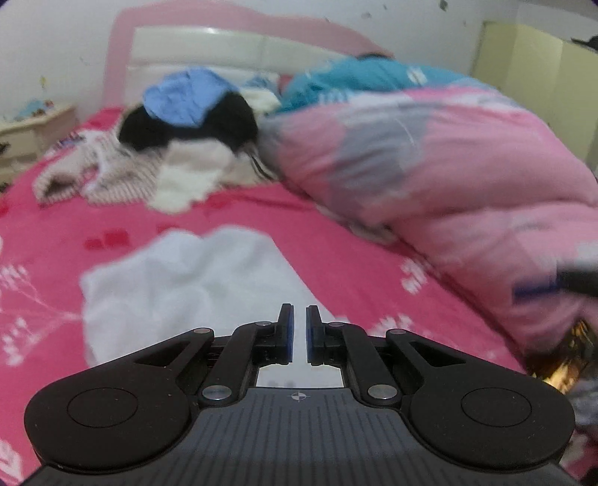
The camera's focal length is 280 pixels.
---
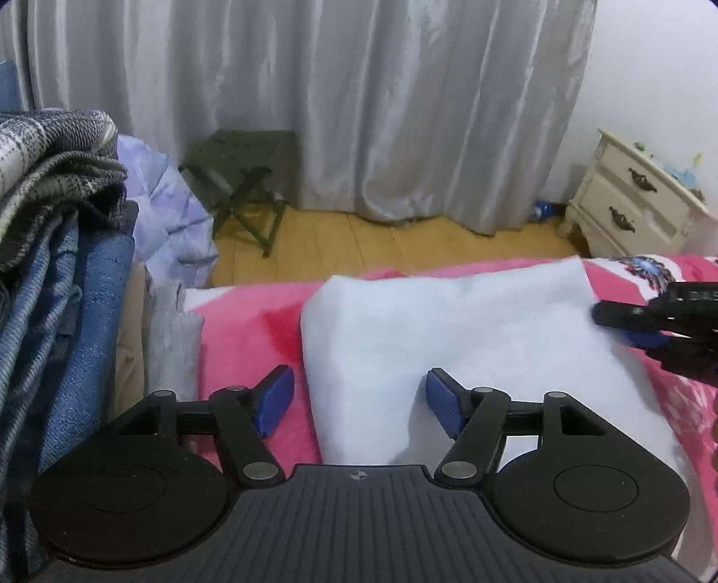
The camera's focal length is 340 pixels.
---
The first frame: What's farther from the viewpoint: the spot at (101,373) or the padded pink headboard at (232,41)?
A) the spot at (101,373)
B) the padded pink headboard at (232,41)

B)

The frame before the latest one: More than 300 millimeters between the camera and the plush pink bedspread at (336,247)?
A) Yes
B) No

A)

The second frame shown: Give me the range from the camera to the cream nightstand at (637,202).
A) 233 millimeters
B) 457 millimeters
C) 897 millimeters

C)

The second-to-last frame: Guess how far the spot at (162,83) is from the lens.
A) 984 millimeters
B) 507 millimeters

B)

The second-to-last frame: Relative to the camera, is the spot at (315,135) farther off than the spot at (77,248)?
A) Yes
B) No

A)

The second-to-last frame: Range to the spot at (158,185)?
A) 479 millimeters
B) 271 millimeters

A)

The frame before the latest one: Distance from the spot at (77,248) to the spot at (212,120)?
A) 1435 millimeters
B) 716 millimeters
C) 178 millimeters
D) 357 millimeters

D)

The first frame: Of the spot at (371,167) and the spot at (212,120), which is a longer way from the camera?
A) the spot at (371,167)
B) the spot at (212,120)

B)

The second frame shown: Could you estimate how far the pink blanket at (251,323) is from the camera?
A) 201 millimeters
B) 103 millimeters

A)

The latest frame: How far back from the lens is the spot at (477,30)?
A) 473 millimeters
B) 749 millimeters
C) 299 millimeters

B)

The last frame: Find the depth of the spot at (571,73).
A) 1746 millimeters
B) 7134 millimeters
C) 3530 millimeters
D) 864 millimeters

D)

